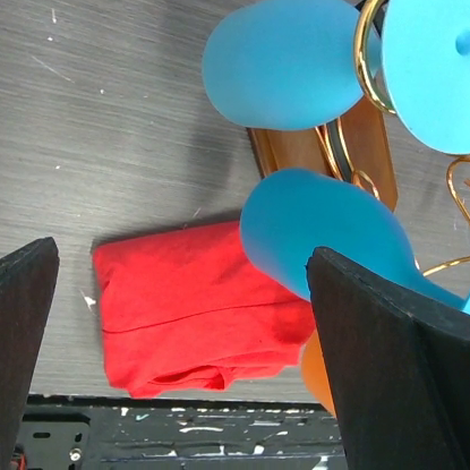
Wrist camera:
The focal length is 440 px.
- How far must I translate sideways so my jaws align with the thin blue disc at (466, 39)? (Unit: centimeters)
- 9.7 centimeters right, roughly.
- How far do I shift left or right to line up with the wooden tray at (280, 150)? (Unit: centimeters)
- Probably 8.6 centimeters right.
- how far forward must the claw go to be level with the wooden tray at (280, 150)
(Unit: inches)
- 8.4 inches.
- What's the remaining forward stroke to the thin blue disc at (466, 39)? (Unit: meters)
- The thin blue disc at (466, 39) is 0.056 meters ahead.
